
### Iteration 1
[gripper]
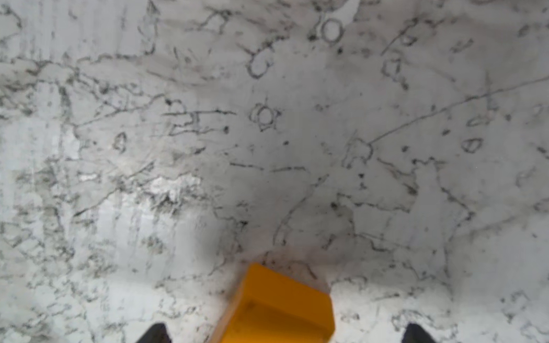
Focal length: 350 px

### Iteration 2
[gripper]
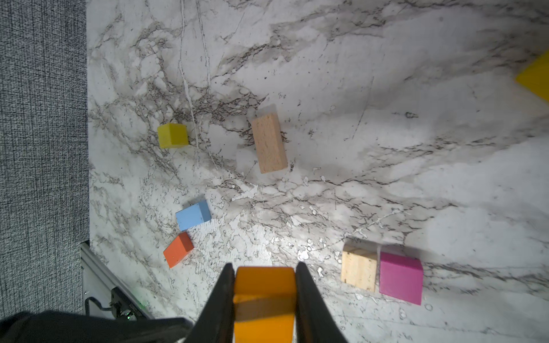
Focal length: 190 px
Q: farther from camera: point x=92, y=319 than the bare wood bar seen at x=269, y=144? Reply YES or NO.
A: NO
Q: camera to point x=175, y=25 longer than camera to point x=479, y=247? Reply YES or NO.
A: YES
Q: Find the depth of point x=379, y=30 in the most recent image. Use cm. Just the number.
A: 16.7
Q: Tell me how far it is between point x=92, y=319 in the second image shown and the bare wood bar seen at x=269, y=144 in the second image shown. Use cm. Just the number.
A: 17.8
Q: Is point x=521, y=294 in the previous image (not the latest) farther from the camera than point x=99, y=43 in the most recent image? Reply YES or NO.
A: NO
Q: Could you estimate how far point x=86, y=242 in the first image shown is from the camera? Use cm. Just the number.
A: 11.1
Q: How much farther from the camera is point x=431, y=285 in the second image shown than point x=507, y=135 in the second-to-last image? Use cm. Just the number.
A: 7.0
